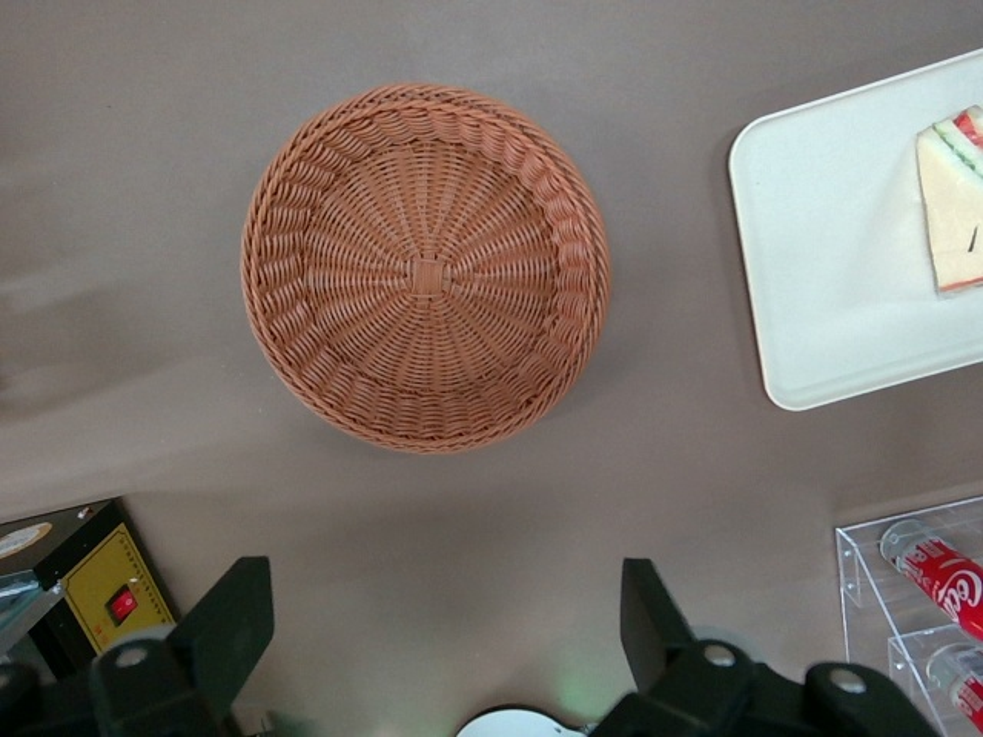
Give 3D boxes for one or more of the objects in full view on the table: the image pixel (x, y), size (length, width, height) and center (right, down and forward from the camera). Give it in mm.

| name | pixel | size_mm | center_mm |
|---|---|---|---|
| brown wicker basket | [424, 267] | [281, 280, 61] | [-53, -73, 498] |

